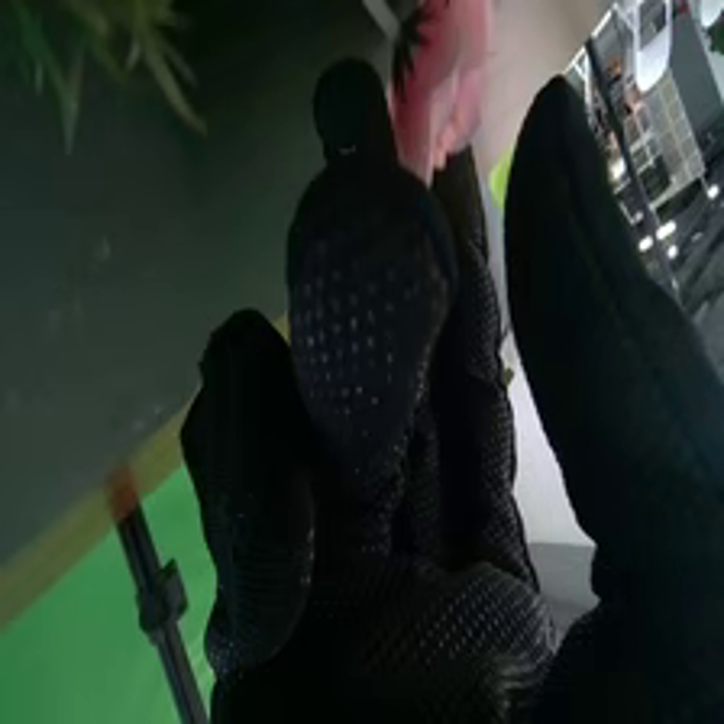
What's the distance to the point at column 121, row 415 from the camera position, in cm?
18.8 centimetres

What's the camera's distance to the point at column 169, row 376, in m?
0.195 metres

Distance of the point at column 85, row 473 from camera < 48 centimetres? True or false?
True

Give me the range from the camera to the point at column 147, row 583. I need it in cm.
33.0 centimetres

